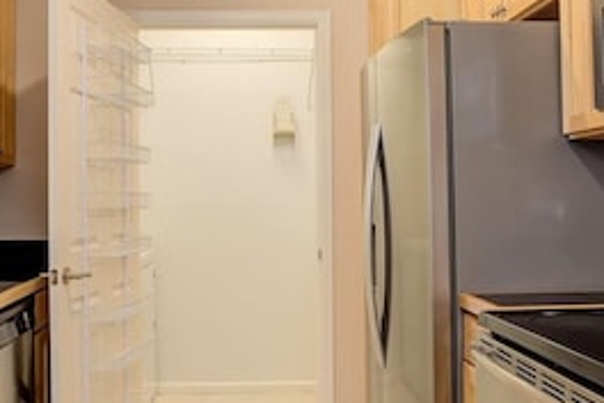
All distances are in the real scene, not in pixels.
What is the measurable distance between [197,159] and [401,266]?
219cm

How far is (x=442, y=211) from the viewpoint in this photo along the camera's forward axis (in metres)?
1.96

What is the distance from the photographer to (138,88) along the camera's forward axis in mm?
3072

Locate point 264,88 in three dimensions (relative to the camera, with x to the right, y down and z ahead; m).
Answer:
(-0.25, -0.70, 4.12)

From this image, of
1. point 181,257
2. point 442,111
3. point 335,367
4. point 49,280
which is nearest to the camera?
point 442,111

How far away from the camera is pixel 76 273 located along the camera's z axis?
2.41 metres

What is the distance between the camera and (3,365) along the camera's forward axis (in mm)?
2100

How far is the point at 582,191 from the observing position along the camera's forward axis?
6.71ft

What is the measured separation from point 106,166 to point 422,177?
1369mm

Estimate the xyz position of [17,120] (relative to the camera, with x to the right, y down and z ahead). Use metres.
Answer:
(-1.36, -0.39, 3.08)

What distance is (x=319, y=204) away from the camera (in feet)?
10.5

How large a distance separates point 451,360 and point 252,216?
2309 mm

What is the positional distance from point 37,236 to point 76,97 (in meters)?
0.95

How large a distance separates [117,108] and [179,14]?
62cm

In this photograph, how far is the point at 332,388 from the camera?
3211 millimetres

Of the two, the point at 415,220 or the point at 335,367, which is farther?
the point at 335,367

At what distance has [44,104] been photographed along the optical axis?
121 inches

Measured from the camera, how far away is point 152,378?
386 centimetres

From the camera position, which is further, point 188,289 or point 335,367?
point 188,289

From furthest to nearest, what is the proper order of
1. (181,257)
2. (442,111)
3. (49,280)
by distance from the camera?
(181,257) → (49,280) → (442,111)

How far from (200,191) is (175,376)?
1.17 metres

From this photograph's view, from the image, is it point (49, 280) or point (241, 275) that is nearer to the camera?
point (49, 280)

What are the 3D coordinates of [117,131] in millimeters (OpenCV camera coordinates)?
(-807, -303, 2834)
